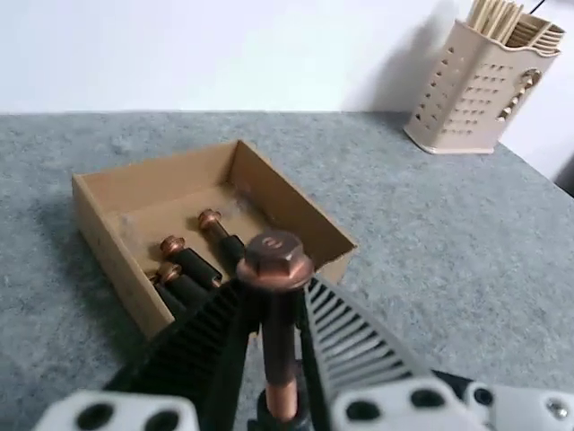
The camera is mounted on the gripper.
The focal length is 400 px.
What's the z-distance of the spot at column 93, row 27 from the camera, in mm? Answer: 388 millimetres or so.
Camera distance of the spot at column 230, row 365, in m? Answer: I'd say 0.095 metres.
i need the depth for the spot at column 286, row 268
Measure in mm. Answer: About 107 millimetres from the camera.
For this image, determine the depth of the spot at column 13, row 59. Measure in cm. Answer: Looks like 37.5 centimetres.
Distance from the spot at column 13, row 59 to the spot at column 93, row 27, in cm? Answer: ~7.9 centimetres
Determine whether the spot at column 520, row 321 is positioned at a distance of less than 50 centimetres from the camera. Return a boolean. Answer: True
